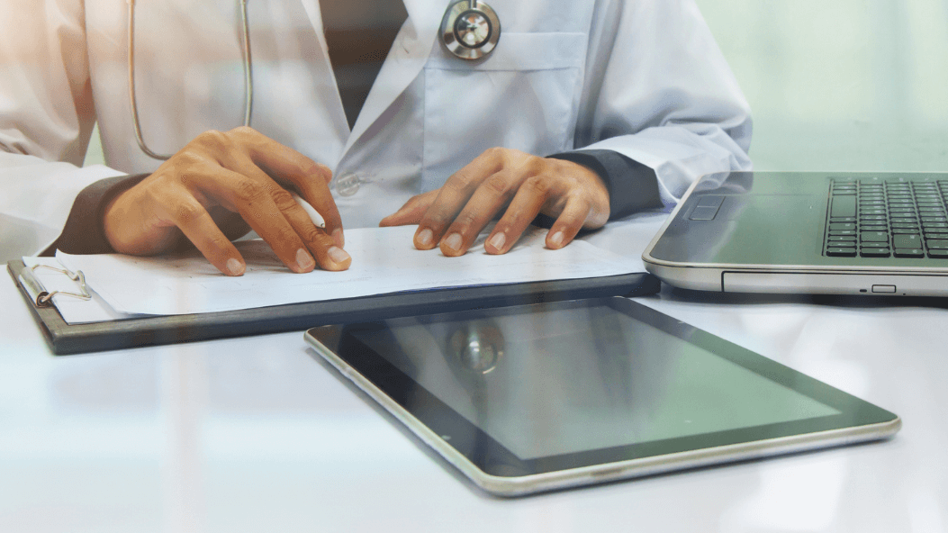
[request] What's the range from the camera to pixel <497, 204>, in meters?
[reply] 0.69 meters, roughly.
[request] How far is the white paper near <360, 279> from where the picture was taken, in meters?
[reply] Estimated at 0.60 meters.
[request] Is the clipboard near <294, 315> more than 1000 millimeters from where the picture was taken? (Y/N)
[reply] N
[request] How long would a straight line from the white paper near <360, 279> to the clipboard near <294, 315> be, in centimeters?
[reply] Estimated: 6 centimeters.
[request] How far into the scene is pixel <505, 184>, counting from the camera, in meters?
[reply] Around 0.70 meters.
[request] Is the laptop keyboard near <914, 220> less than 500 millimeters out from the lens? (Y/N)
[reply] N
